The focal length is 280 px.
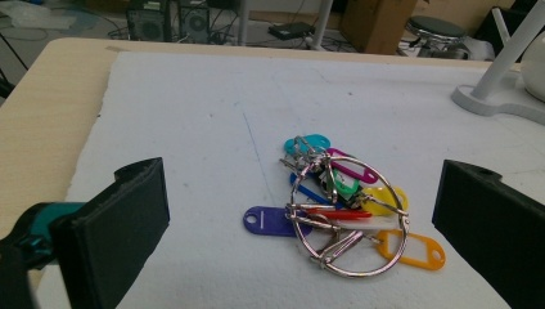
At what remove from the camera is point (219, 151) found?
240 millimetres

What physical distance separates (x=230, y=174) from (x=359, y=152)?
5.03 inches

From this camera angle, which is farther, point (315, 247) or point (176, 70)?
point (176, 70)

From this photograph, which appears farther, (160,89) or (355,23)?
(355,23)

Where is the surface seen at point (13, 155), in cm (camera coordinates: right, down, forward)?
(-21.2, 0.0, 22.6)

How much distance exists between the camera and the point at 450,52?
6.608ft

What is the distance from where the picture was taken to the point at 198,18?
148.9 cm

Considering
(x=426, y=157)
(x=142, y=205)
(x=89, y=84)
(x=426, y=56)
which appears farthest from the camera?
(x=426, y=56)

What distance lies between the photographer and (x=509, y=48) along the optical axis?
0.336 meters

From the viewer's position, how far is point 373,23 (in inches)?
84.33

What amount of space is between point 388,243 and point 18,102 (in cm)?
36.1

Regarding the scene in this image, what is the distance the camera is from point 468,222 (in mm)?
81

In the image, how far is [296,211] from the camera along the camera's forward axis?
0.629 ft

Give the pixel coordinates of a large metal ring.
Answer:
(347, 219)

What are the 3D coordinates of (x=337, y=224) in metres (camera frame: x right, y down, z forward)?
(0.044, 0.047, 0.188)

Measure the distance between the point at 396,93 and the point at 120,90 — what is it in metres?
0.337

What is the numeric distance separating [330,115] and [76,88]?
0.283 m

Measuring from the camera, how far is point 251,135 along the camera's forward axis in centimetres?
26.2
